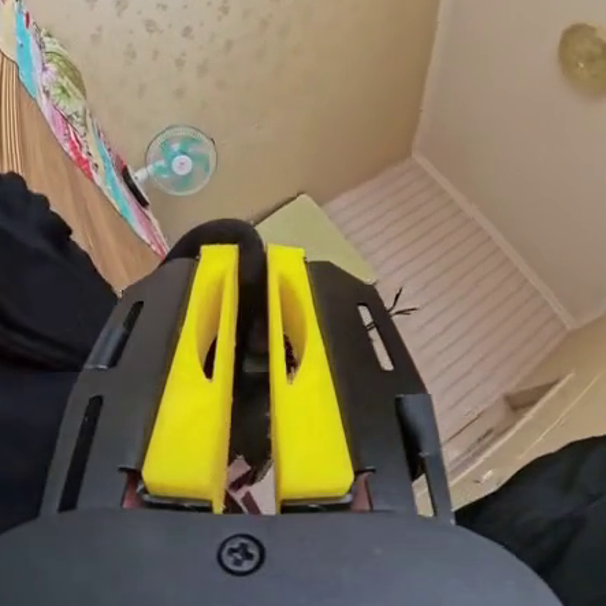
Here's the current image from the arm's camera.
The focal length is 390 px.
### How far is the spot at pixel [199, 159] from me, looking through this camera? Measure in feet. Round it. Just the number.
7

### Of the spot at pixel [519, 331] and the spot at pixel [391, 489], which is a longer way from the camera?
spot at pixel [519, 331]

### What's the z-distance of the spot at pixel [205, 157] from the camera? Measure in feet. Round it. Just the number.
7

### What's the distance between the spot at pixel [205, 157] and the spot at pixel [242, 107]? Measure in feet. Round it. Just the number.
2

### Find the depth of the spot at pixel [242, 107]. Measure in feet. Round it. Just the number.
7

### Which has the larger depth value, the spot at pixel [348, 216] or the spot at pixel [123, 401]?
spot at pixel [348, 216]

